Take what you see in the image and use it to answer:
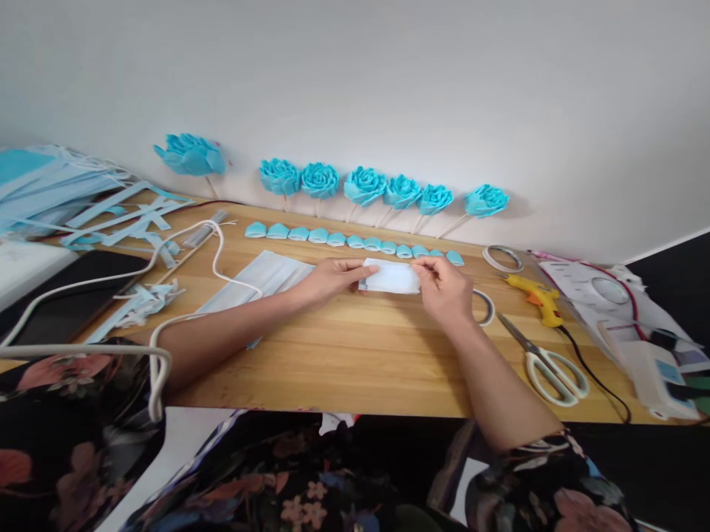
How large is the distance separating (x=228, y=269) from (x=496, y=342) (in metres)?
0.440

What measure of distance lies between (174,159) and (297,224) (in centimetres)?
19.7

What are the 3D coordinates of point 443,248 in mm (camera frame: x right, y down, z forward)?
(184, -49, 473)

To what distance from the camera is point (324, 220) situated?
464 millimetres

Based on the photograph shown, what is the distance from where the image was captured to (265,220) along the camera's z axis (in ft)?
1.388

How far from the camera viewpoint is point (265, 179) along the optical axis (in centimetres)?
34.3

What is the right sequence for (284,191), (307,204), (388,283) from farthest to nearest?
1. (307,204)
2. (284,191)
3. (388,283)

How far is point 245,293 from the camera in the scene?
32.5cm

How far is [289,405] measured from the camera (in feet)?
0.830

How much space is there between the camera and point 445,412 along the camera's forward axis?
0.274 meters

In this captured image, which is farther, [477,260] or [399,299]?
[477,260]

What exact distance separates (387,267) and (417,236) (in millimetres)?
216

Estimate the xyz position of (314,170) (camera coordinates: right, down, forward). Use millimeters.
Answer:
(-59, -189, 348)

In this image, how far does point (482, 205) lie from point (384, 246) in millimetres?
182

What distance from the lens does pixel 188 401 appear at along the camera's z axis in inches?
9.42

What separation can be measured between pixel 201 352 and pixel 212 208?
313mm

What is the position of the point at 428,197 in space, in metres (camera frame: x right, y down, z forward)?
(0.119, -0.146, 0.366)

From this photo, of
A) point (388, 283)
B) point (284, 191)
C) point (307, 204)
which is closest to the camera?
point (388, 283)

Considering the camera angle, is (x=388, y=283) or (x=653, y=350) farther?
(x=653, y=350)

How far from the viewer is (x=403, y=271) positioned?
0.313 metres

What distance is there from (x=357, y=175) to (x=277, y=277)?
232mm

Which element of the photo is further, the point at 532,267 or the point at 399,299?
the point at 532,267

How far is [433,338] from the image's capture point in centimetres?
33.3
